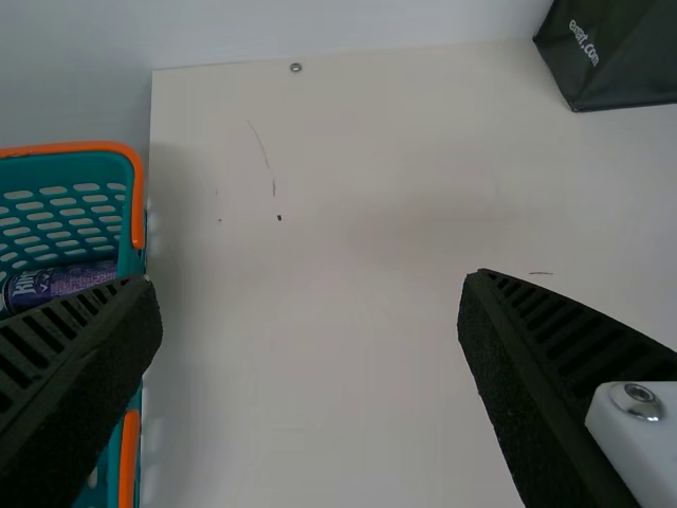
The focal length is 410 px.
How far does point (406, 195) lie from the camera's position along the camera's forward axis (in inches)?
16.61

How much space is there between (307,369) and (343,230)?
13.6cm

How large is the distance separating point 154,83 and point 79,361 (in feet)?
1.571

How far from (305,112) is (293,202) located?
118 mm

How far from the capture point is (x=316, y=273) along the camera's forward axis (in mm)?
382

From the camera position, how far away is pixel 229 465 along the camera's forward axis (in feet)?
1.026

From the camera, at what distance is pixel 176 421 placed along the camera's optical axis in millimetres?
325

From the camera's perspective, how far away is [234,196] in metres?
0.415

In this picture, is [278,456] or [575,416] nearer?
[575,416]

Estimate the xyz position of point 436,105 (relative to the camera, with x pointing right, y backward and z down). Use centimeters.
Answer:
(11.3, -47.5, -16.4)

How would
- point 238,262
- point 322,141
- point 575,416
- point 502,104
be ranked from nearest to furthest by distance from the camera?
point 575,416 → point 238,262 → point 322,141 → point 502,104

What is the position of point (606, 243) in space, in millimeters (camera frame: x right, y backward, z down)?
(265, -405, -3)

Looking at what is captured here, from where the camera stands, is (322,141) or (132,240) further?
(322,141)

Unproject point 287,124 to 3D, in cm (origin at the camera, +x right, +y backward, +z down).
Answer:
(-5.7, -45.6, -13.6)

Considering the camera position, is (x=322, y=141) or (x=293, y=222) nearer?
(x=293, y=222)

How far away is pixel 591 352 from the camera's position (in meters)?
0.080

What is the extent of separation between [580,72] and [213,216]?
43.0cm

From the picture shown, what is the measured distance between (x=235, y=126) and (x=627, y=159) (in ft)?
1.426

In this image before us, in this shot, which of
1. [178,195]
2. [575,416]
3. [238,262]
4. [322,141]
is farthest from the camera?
[322,141]

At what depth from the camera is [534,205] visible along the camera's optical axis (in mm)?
422

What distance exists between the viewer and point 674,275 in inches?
15.42

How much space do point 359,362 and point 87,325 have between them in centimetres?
28.0

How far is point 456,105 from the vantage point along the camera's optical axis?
0.476 m
